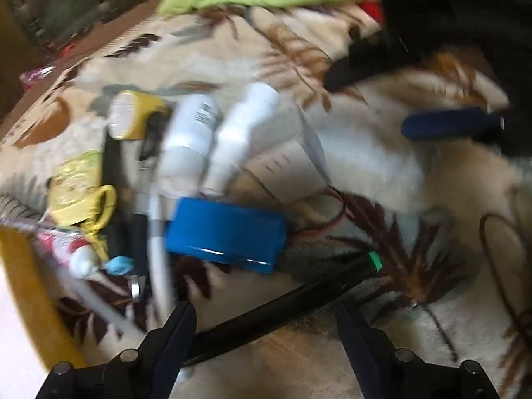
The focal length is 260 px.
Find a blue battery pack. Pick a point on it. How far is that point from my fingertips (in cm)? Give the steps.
Where the fingertips would meet: pixel (266, 302), depth ~ 13.1 cm
Blue battery pack: pixel (217, 232), depth ~ 12.8 cm
Ahead = object depth - fingertip depth = 12.8 - 13.1 = -0.3 cm
Right of the fingertips ~ -2.5 cm
Down from the fingertips ~ -3.7 cm
Distance = sqrt(ahead**2 + right**2 + down**2) = sqrt((-0.3)**2 + (-2.5)**2 + (-3.7)**2) = 4.5 cm
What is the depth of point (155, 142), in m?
0.155
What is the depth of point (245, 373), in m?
0.124
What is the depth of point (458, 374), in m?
0.061
